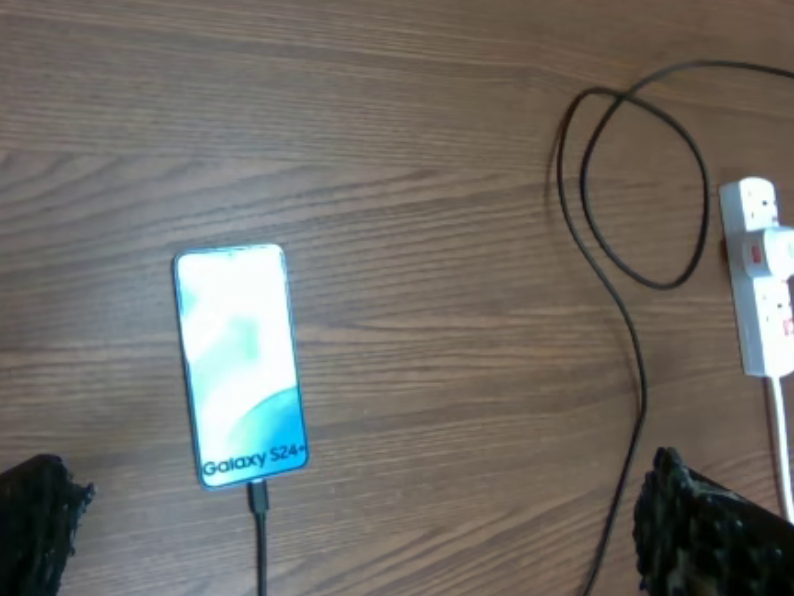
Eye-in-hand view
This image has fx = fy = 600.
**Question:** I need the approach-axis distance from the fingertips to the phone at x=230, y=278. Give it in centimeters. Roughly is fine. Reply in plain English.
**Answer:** Ignoring sideways offset, the phone is ahead of the fingertips along the approach axis by 30 centimeters.

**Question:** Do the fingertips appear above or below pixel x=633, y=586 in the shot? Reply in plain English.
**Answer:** The fingertips appear above pixel x=633, y=586 in the shot.

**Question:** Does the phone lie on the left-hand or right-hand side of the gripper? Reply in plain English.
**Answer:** Aligning the TCP with the phone requires a shift to the left.

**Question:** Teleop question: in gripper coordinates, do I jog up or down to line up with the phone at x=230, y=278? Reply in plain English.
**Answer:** For pointing at the phone at x=230, y=278, the required vertical shift in the gripper's own frame is down.

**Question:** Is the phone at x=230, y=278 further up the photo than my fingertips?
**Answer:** Yes.

